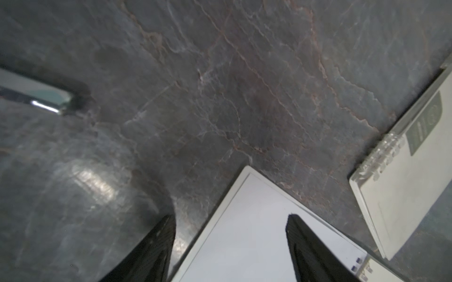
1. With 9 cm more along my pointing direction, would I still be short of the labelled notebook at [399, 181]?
no
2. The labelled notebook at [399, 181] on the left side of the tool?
no
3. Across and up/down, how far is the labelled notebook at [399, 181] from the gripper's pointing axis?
right 17.4 cm, down 2.3 cm
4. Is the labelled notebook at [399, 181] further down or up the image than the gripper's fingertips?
up
